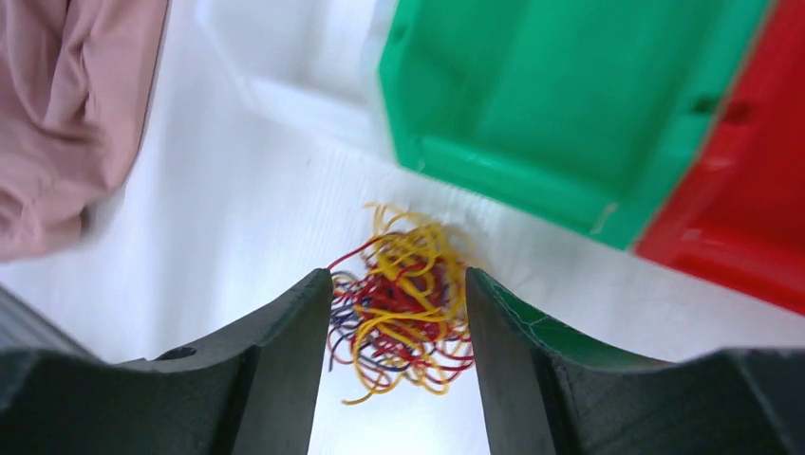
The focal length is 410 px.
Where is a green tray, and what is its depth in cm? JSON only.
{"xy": [554, 95], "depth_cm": 21.5}
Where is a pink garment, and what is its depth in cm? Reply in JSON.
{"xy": [79, 45], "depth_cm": 34.4}
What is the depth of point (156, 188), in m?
0.362
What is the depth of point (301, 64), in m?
0.284
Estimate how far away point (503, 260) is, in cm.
23.5
